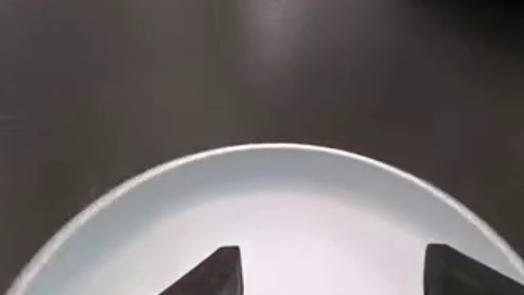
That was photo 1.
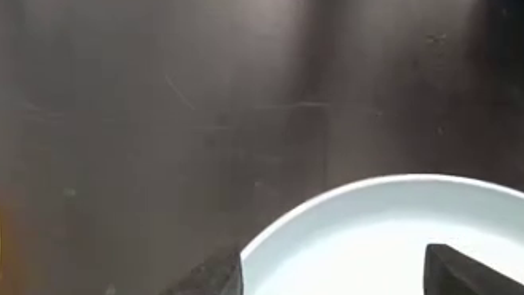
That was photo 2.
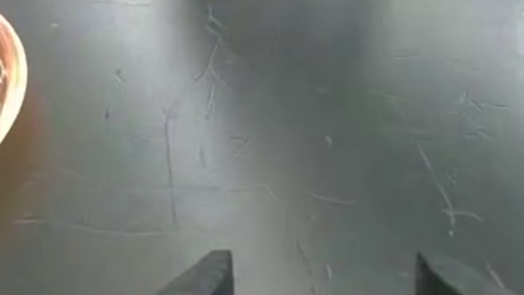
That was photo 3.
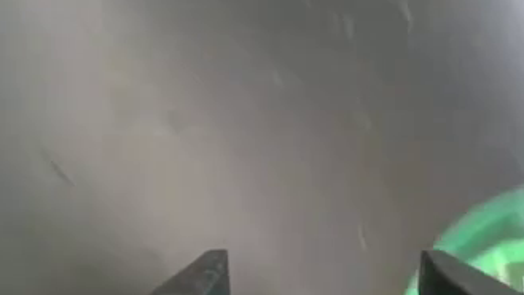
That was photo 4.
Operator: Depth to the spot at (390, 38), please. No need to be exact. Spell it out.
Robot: Two hundred eleven millimetres
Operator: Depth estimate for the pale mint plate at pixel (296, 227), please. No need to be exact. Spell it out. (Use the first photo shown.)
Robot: One hundred ninety-eight millimetres
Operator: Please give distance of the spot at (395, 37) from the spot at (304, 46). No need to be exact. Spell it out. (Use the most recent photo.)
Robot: Forty-one millimetres
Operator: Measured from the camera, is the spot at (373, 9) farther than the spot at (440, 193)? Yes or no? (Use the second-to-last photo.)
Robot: Yes
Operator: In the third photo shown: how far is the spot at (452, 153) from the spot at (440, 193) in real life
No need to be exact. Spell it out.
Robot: Twenty-five millimetres
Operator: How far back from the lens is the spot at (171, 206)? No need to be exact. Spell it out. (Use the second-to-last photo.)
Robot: One hundred eighty-one millimetres
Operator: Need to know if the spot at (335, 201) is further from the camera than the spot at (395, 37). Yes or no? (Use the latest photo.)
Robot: No
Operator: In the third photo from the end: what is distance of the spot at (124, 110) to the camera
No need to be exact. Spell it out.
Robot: Two hundred sixteen millimetres
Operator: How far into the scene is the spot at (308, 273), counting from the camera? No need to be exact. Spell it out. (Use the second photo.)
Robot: One hundred eighty millimetres
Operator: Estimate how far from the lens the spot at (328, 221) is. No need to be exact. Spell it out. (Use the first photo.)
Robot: One hundred ninety-nine millimetres
